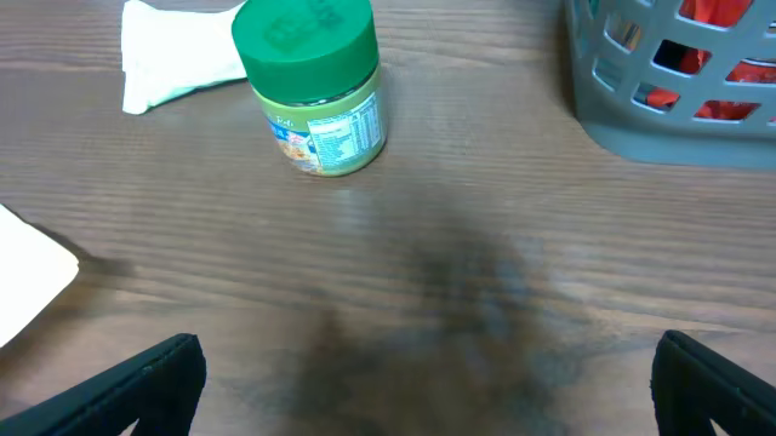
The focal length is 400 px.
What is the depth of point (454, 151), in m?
0.24
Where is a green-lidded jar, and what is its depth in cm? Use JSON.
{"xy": [306, 40], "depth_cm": 17.5}
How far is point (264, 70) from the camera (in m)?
0.17
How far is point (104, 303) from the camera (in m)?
0.20
